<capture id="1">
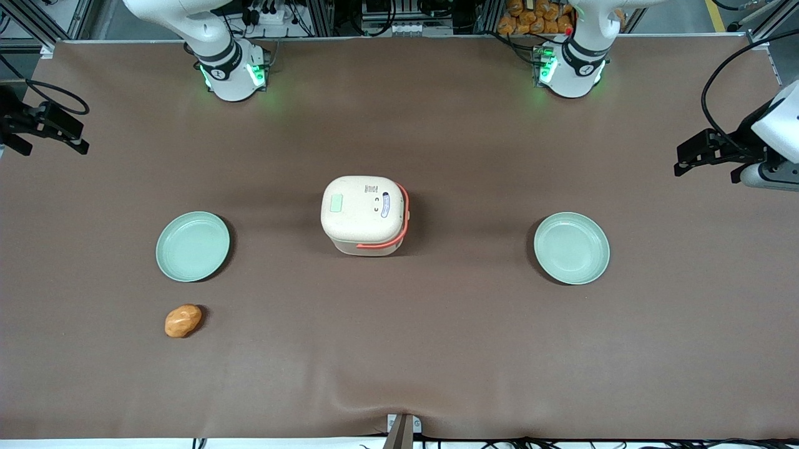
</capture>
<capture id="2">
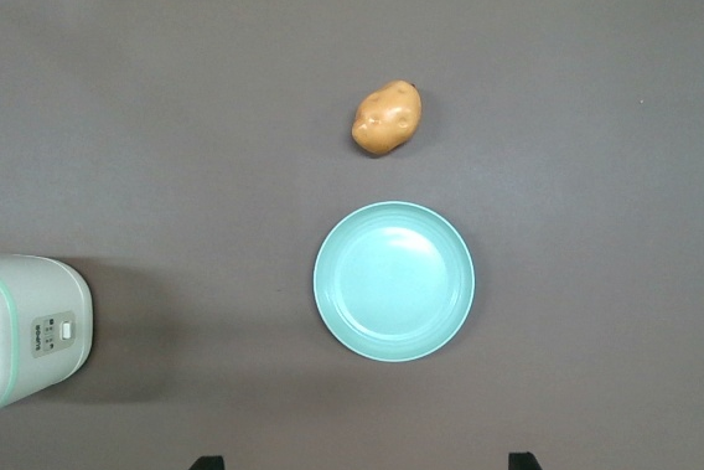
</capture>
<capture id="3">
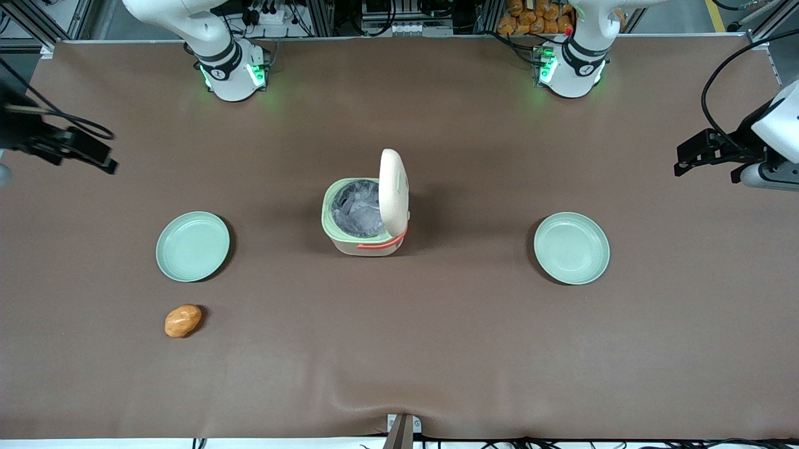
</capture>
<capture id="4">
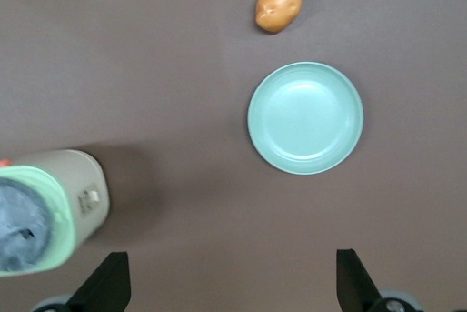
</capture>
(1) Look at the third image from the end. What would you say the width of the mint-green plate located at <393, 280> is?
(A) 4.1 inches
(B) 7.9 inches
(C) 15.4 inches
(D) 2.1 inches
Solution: B
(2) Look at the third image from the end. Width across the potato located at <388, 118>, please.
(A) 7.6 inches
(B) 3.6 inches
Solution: B
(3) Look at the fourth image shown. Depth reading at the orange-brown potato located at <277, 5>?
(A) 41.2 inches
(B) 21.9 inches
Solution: B
